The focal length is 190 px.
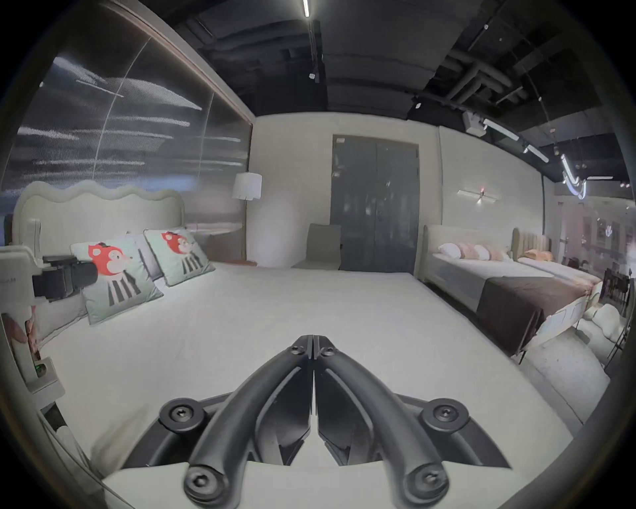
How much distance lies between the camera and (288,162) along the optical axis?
273.6 cm

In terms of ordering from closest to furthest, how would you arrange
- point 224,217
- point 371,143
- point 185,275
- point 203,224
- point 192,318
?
point 192,318 → point 185,275 → point 203,224 → point 224,217 → point 371,143

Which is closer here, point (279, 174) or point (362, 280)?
point (362, 280)

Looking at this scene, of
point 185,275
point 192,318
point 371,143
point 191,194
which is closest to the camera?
point 192,318

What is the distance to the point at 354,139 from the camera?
260.5cm

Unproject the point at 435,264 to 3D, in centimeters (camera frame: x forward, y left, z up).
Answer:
(241.1, -170.7, -12.5)

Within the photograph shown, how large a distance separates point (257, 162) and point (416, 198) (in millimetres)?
2660

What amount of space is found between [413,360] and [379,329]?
0.186 meters

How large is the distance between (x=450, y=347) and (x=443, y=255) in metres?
2.388

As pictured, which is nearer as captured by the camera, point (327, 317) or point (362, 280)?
point (327, 317)

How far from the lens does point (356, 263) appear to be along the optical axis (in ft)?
9.669

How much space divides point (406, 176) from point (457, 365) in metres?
2.951

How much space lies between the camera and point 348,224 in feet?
9.341

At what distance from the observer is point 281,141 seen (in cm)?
268.8

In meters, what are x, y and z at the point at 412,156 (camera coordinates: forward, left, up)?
(2.576, -1.561, 1.626)

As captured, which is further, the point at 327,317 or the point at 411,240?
the point at 411,240

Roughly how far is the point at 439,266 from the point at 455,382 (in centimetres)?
241.0

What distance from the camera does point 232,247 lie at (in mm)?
2549

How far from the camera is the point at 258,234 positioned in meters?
2.900

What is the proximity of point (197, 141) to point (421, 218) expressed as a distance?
3.299 metres

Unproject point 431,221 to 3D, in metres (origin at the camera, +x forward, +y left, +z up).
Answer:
(2.725, -1.882, 0.571)

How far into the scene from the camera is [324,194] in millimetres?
2792

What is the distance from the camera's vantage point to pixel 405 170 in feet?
8.629
